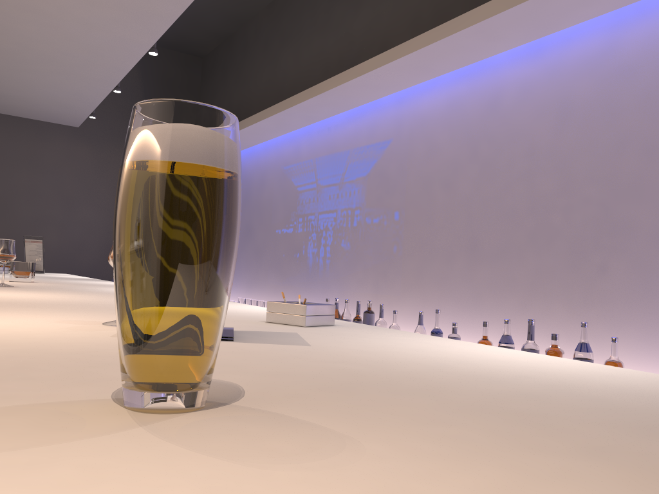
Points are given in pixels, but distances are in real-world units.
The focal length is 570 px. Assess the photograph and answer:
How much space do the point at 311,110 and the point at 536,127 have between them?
5.95 ft

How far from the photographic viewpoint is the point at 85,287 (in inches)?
107

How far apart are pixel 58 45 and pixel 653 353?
12.4 ft

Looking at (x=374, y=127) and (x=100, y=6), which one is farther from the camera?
(x=374, y=127)

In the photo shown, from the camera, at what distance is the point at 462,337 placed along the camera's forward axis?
3.27 m

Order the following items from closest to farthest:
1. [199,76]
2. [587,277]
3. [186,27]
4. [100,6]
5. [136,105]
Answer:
1. [136,105]
2. [587,277]
3. [100,6]
4. [186,27]
5. [199,76]

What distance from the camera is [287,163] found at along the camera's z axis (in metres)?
5.24

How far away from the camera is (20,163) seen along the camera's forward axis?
635 centimetres

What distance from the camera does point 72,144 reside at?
21.8ft

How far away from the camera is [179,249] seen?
0.44 meters

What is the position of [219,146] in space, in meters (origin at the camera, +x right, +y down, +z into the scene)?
(-0.09, -0.08, 0.46)

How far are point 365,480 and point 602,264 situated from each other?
8.44 ft

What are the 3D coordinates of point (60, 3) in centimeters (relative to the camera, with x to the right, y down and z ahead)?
(-144, -131, 307)

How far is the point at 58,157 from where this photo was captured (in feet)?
21.5

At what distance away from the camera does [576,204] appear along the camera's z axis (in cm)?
273

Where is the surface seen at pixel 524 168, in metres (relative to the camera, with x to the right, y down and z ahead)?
(1.02, -0.41, 3.00)

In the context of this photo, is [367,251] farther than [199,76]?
No

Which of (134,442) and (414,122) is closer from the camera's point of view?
(134,442)

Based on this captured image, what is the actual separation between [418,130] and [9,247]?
8.13 ft

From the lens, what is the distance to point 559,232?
9.17 ft

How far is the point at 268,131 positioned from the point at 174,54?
3.14 meters

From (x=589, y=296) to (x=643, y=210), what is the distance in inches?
17.7

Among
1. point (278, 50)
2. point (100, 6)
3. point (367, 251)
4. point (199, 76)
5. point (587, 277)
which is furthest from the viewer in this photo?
point (199, 76)
